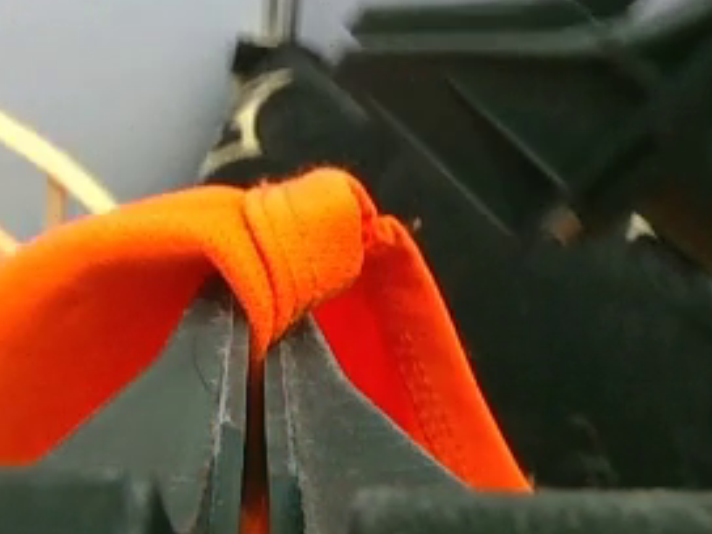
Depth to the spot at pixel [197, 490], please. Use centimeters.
7.6
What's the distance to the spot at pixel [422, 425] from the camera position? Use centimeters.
14.8
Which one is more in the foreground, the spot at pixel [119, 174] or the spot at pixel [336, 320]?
spot at pixel [336, 320]
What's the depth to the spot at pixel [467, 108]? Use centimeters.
30.9
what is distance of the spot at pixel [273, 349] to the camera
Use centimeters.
11.5
